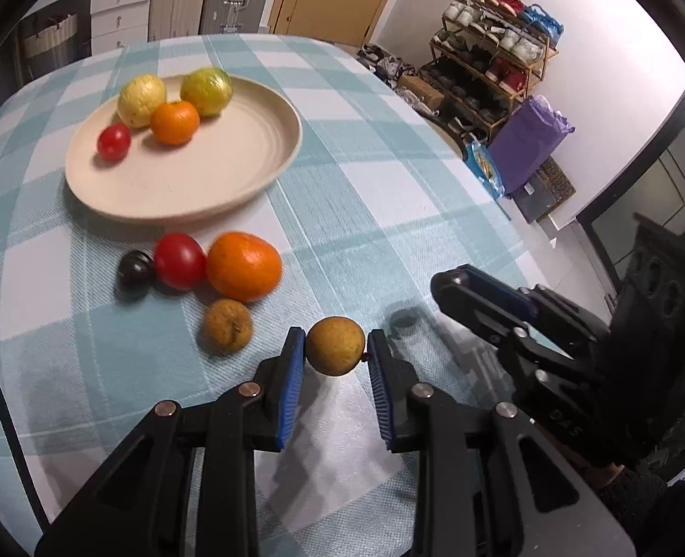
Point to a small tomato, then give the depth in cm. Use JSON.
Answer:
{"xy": [114, 141], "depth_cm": 13.5}

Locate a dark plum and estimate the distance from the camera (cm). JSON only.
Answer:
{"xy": [135, 275], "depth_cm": 11.4}

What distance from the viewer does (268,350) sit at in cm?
14.3

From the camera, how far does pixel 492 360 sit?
0.195m

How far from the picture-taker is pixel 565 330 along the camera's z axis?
5.39 inches

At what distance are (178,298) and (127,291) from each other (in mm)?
31

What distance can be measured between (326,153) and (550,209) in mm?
1567

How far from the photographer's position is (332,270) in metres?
0.181

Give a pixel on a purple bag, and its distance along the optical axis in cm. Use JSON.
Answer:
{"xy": [526, 142], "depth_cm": 105.0}

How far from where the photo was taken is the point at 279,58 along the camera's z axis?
32.5cm

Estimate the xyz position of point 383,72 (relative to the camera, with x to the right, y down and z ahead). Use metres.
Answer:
(0.298, -1.444, 1.576)

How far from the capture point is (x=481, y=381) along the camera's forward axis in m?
0.182

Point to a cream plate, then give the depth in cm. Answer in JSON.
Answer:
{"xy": [235, 161], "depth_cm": 19.1}

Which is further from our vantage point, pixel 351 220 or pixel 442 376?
pixel 351 220

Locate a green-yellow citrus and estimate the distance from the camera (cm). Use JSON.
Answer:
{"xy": [207, 91], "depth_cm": 17.1}

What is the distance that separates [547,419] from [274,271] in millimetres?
147

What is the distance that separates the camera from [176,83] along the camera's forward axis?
19.1 centimetres

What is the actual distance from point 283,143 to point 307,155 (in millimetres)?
27

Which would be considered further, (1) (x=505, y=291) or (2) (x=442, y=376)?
(2) (x=442, y=376)

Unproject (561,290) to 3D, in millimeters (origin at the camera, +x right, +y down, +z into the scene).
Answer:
(1188, 83, 1176)

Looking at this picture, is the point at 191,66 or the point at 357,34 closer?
the point at 191,66

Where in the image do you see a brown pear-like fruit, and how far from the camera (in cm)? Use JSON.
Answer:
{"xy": [228, 327], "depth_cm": 11.9}

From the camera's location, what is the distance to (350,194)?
22.0 centimetres
